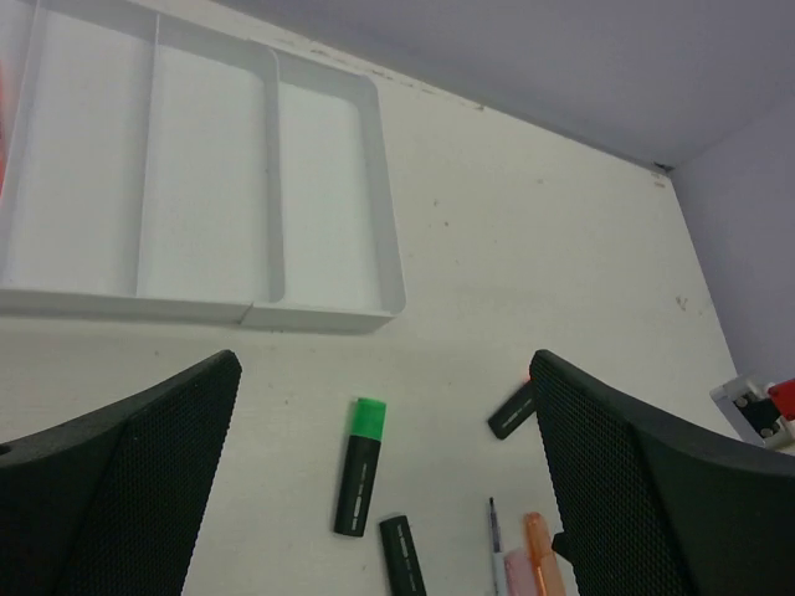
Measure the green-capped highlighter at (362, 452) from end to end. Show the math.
Physical span ≈ 10.4 cm
Edge pixels: (348, 535), (371, 400)
Span in the image = √((371 − 348)² + (535 − 400)²) = 137 px
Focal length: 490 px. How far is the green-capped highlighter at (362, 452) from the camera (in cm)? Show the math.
Distance = focal length × physical span / span in the image = 490 × 10.4 / 137 = 37.2 cm
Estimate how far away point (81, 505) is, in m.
0.08
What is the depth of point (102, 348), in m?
0.33
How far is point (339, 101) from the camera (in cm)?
52.3
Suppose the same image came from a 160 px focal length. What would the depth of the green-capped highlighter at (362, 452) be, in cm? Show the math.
Distance = focal length × physical span / span in the image = 160 × 10.4 / 137 = 12.1 cm
